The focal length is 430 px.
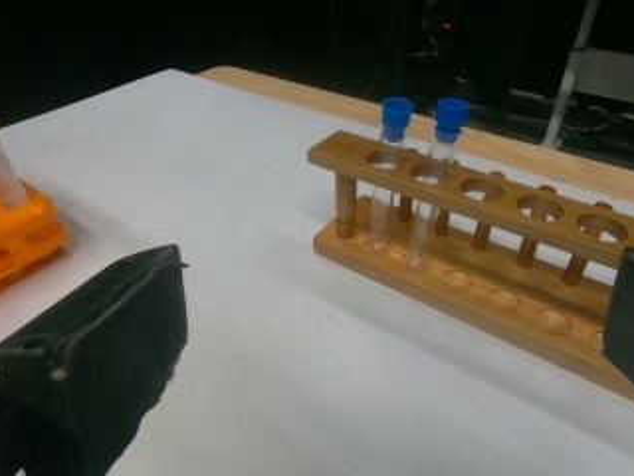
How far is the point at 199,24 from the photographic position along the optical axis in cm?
138.3

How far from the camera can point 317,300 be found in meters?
0.285

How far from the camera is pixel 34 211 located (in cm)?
30.0

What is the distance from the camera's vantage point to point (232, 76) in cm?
67.2

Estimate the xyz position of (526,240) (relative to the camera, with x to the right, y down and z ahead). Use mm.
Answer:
(134, 2, 266)

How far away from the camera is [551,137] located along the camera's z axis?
1.565 m

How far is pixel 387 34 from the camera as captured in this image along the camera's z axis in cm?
145.5

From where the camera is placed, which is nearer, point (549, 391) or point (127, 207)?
point (549, 391)

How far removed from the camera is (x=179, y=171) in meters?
0.421

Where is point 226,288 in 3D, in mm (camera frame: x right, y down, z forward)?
(-61, 35, 298)

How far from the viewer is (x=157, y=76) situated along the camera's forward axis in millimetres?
624

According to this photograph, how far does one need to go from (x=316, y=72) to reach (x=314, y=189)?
4.489 ft

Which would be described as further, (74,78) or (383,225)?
(74,78)

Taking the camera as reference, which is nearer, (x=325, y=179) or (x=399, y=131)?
(x=399, y=131)

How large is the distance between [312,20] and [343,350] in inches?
59.75

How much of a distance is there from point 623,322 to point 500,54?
1.794 m

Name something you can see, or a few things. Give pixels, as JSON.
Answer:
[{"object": "wooden rack", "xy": [526, 246]}]

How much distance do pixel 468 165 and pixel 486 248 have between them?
0.140 metres
